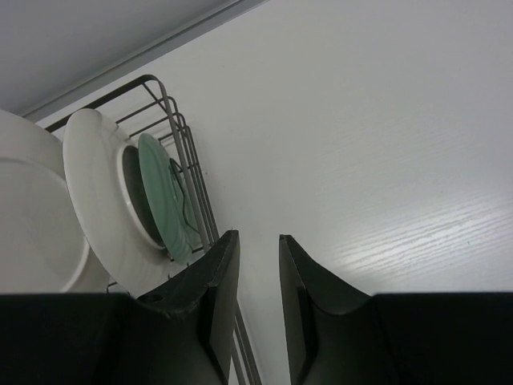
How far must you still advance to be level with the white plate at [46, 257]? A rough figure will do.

0.05 meters.

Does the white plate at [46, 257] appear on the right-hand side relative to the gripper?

No.

